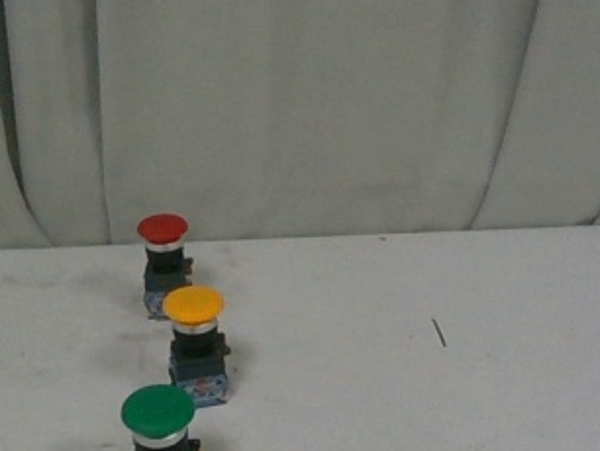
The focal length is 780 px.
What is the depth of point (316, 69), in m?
0.617
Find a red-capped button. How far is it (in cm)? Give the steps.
Location: (159, 230)
Edge pixels: (138, 229), (187, 229)
Span in the image = 187 − 138 = 49 px
True span ≈ 3.7 cm
Depth = focal length × true span ÷ span in the image = 780 × 3.7 ÷ 49 = 58.9 cm
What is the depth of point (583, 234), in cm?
70.9
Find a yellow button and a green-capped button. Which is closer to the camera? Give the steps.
Yellow button: at (189, 304), depth ≈ 48.7 cm
Green-capped button: at (159, 412), depth ≈ 40.1 cm
Depths: 40.1 < 48.7
Closer: green-capped button
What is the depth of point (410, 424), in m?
0.500
